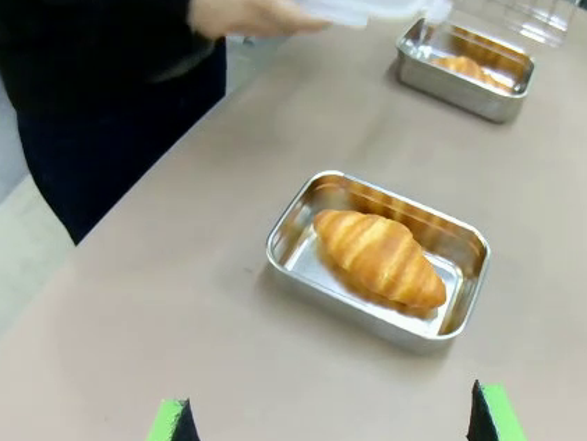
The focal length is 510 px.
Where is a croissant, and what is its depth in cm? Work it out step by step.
Location: (372, 247)
Opposite edges: (336, 211), (433, 308)
Apparent size = √((433 - 336)² + (308 - 211)²) = 137 px
True size ≈ 12.9 cm
Depth = focal length × true size / apparent size = 510 × 12.9 / 137 = 48.0 cm
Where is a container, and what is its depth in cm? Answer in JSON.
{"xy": [456, 249], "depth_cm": 47.9}
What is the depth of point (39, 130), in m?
0.54
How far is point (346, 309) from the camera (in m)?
0.44
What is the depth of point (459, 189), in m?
0.56
